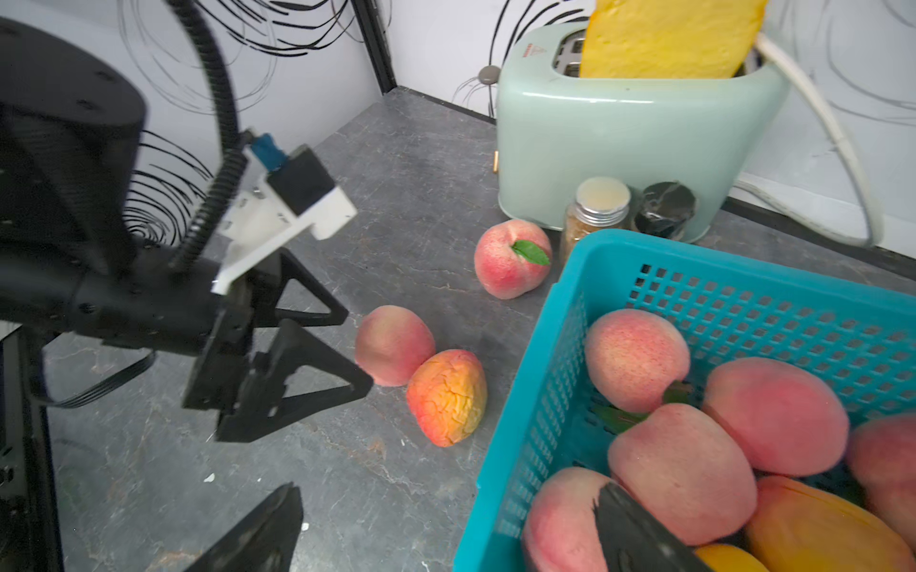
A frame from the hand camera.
**Question:** Left or right of the gripper: the green leaf @ (x=529, y=251)?
**Answer:** Right

**Question:** Of the pink-red round toy peach @ (x=637, y=354) and the orange peach @ (x=446, y=390), which is nearer to your fingertips?
**Answer:** The orange peach

**Question:** How much does the wrist need to advance for the fingertips to be even with the teal basket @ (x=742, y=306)? Round it.
**Answer:** 14 centimetres

**Question:** In the direction the gripper is pointing, how far off is the green leaf @ (x=529, y=251)? Round it.
**Answer:** 23 centimetres

